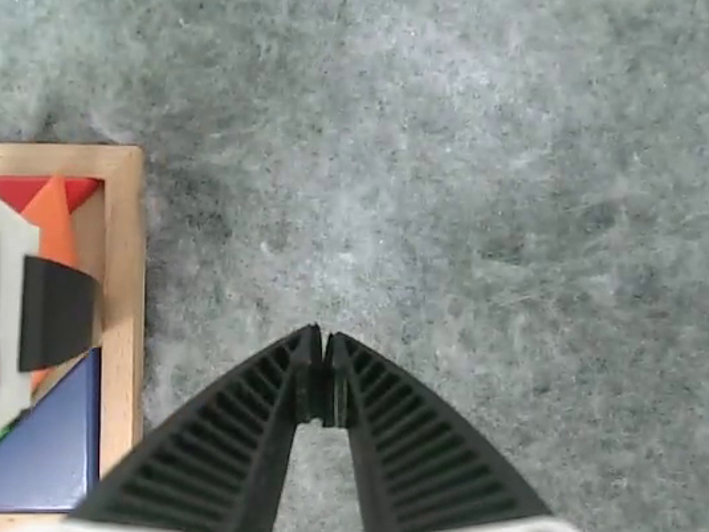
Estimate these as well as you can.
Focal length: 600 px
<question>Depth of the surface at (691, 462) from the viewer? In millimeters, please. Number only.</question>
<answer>192</answer>
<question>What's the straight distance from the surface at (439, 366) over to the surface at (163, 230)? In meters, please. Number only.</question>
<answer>0.099</answer>
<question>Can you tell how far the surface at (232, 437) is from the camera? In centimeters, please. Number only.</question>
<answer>9.8</answer>
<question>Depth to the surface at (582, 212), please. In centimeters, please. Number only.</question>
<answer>19.2</answer>
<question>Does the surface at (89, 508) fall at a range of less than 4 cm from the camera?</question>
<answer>No</answer>
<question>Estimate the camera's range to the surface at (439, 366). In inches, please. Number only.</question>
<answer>7.6</answer>
